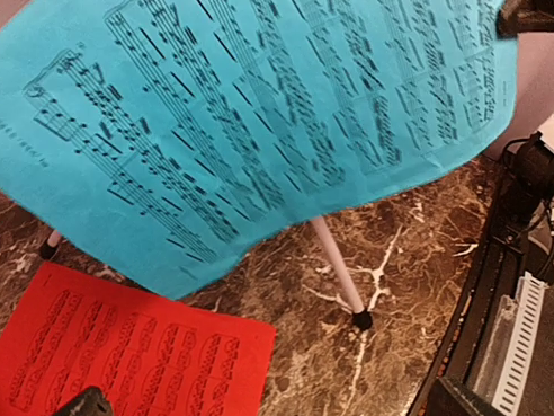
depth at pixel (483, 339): 41 cm.
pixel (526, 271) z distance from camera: 50 cm.
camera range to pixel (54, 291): 39 cm.
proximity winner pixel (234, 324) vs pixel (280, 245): Pixel (234, 324).
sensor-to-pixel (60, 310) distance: 38 cm.
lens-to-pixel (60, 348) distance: 35 cm.
